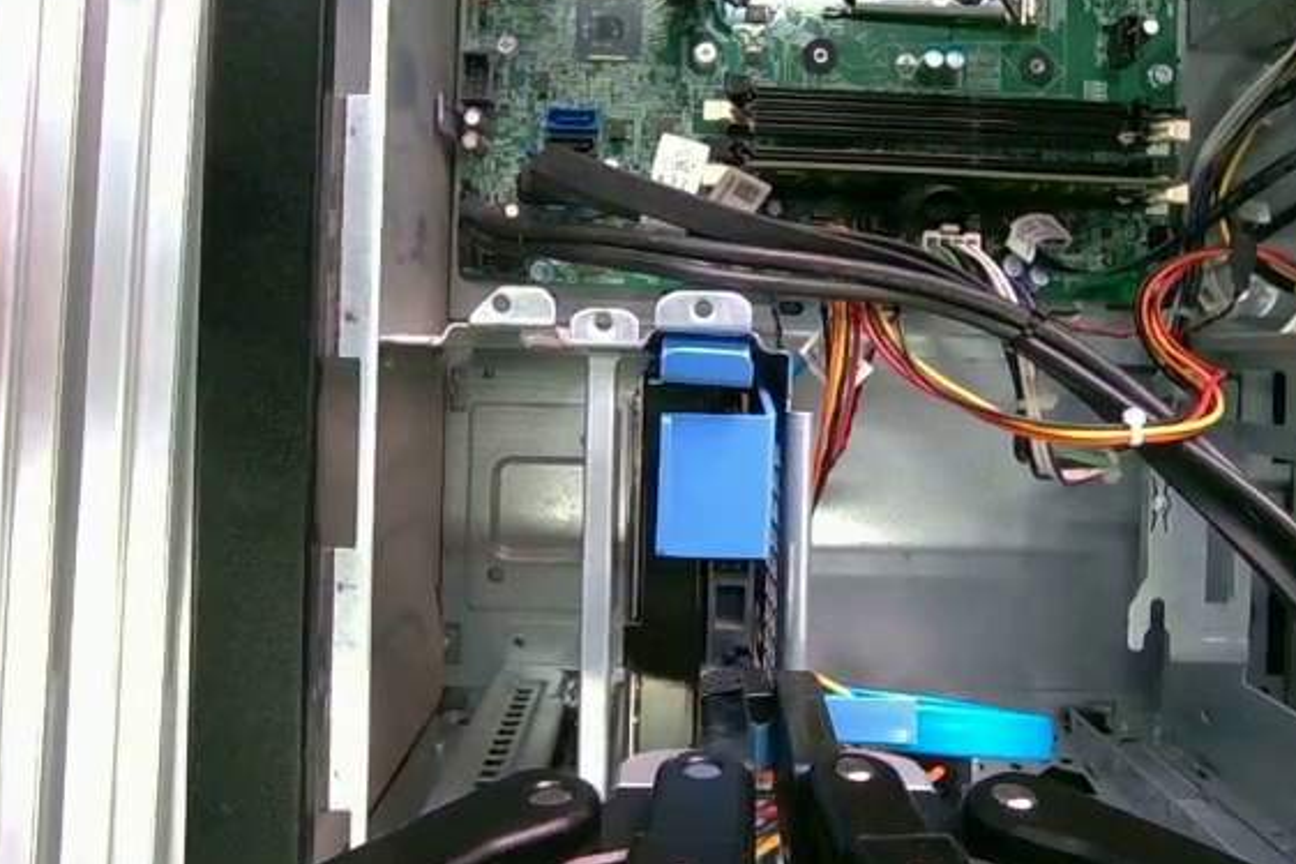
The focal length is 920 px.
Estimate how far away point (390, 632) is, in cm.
23.8
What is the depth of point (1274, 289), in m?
0.301
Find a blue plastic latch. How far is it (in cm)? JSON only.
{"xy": [690, 360], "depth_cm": 16.1}
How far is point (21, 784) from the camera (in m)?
0.312
